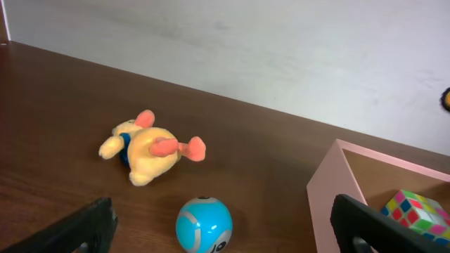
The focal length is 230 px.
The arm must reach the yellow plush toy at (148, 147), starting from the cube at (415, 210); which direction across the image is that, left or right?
Left
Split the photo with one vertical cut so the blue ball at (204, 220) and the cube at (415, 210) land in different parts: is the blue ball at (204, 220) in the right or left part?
Left
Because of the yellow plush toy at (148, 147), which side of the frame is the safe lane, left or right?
Right
